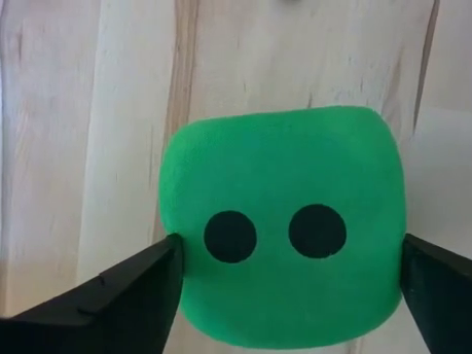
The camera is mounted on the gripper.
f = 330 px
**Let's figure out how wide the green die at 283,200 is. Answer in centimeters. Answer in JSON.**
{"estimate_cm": 7}

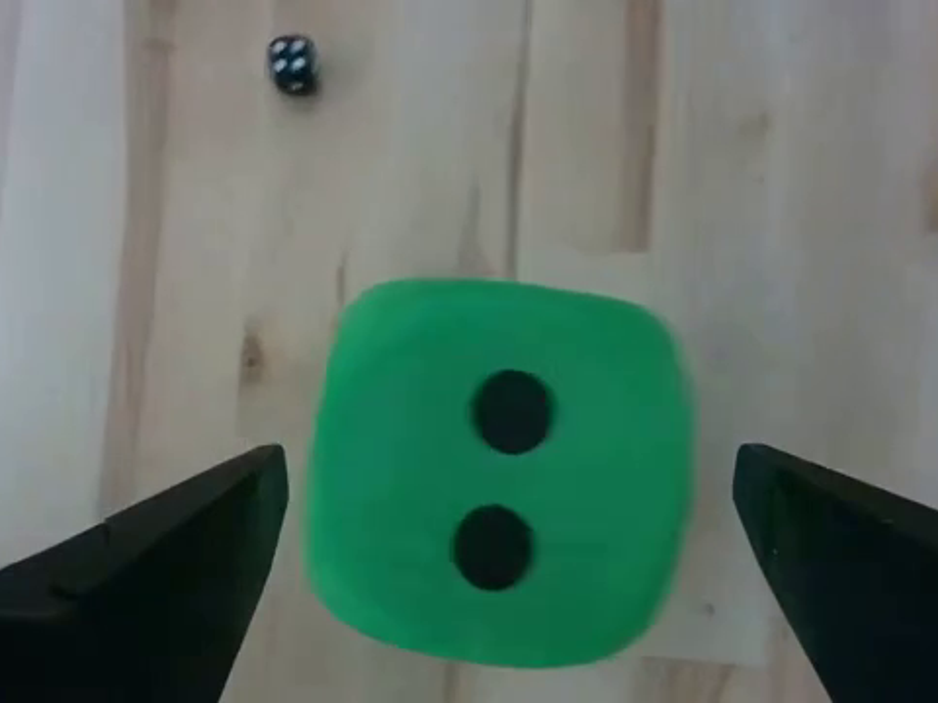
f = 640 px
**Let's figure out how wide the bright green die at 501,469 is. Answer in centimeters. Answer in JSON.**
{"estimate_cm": 8}

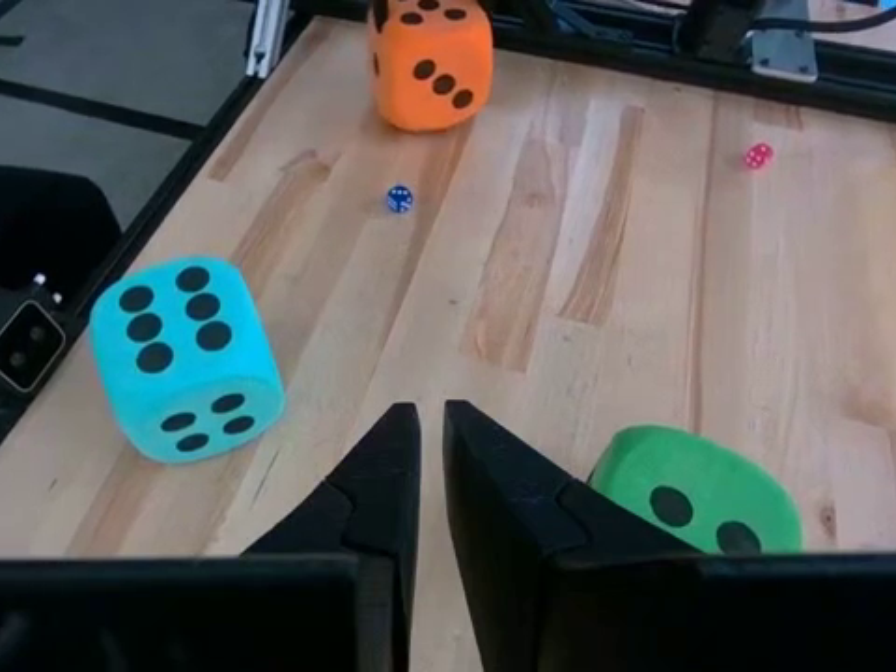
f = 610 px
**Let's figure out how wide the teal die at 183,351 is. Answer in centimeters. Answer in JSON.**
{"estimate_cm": 8}

